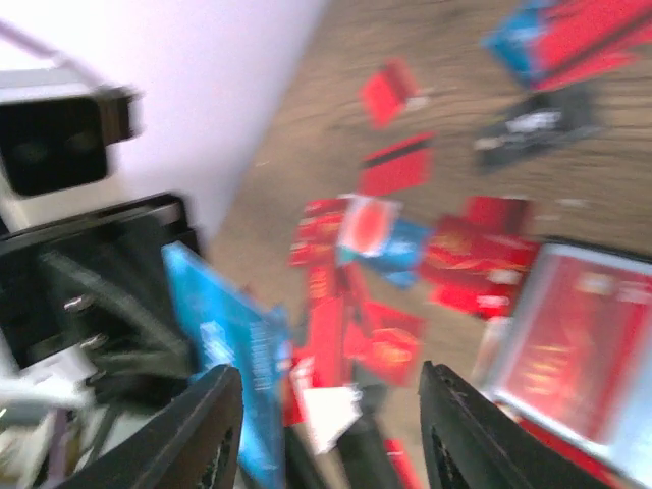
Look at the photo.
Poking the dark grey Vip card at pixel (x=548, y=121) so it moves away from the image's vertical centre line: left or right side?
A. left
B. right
A
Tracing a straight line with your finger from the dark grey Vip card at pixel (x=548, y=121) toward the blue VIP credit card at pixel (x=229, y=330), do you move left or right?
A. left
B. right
A
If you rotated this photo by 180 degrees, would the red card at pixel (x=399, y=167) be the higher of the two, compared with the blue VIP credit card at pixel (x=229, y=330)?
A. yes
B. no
B
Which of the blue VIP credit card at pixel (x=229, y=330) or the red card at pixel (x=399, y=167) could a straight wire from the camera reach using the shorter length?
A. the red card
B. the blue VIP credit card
B
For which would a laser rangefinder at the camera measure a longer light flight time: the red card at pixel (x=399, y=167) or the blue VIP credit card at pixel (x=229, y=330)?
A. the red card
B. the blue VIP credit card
A
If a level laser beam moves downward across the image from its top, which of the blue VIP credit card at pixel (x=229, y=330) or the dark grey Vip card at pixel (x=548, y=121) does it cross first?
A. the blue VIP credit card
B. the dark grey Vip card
B
